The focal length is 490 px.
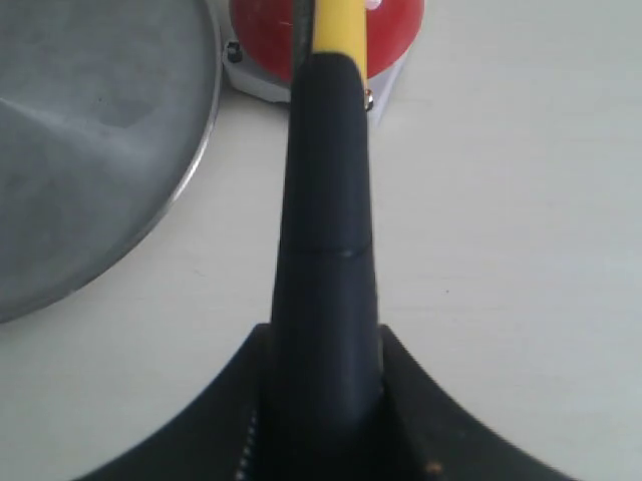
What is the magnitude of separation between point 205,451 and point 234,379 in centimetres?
1.7

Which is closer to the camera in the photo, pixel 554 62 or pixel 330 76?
pixel 330 76

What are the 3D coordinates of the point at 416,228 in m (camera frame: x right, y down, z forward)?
(0.049, 0.004, 0.250)

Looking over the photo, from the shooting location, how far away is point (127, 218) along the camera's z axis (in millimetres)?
251

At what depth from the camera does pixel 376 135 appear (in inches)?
10.53

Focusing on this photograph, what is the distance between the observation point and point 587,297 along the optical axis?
0.775 ft

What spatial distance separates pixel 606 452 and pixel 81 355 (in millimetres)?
241

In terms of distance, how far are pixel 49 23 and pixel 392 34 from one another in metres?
0.209

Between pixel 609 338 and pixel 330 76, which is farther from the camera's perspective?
pixel 609 338

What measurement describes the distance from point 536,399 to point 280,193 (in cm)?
15.5

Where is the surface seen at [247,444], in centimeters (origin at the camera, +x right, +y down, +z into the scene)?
(-1.0, 2.9, 6.6)

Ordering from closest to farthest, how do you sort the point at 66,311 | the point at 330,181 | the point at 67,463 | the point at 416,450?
the point at 416,450 → the point at 330,181 → the point at 67,463 → the point at 66,311

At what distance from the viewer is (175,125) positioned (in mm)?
270

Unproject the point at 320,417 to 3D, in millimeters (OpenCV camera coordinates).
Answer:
(0, 29, 73)

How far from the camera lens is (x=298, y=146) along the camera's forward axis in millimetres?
93

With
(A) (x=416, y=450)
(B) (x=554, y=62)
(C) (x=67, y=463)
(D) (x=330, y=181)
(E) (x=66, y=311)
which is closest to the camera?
(A) (x=416, y=450)

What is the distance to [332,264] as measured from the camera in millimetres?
81

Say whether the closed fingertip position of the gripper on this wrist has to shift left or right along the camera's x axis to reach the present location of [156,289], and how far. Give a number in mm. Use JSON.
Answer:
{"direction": "left", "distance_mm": 80}

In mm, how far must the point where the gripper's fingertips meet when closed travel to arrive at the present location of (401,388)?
42

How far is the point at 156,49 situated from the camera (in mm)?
288

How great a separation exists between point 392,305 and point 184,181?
0.392 ft

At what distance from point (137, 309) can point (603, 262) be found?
22.7 cm

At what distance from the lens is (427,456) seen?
0.205ft

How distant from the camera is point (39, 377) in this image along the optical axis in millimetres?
234

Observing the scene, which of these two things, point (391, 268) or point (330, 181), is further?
point (391, 268)

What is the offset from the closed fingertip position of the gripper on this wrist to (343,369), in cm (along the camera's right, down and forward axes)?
(0.4, -0.9, -4.5)

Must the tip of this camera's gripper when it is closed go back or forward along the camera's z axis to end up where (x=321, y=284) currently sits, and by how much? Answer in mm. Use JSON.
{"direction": "back", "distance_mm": 40}
